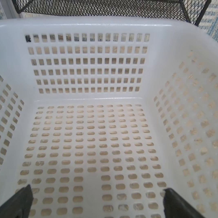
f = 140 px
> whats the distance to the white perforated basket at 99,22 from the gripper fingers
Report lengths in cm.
19.2 cm
